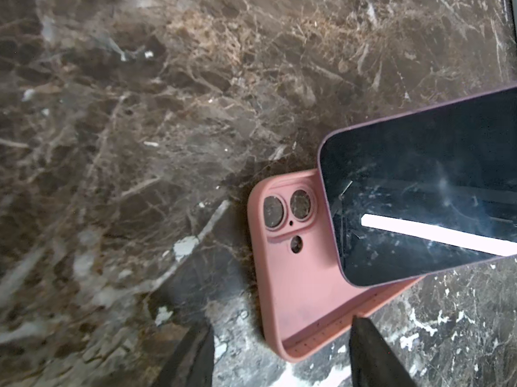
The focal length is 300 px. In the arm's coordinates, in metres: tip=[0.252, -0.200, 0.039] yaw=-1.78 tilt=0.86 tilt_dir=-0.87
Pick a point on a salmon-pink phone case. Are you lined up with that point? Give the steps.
Salmon-pink phone case: pixel (310, 304)
Going straight down, the gripper lands at: (232, 314)
Offset right in the picture ≈ 0.039 m
Offset up in the picture ≈ -0.001 m
Picture right, in the arm's axes = (cos(yaw), sin(yaw)) = (cos(-1.78), sin(-1.78)) = (-0.208, -0.978)
Picture up, in the arm's axes = (-sin(yaw), cos(yaw)) = (0.978, -0.208)
Move = offset right * picture right + offset up * picture up = 0.039 * (-0.208, -0.978) + (-0.001) * (0.978, -0.208) = (-0.009, -0.038) m
New position = tip + move = (0.252, -0.200) + (-0.009, -0.038) = (0.243, -0.238) m
Distance to move = sqrt((-0.009)^2 + (-0.038)^2) = 0.039 m
Lined up (within 0.02 m)? 0.039 >= 0.02, so no
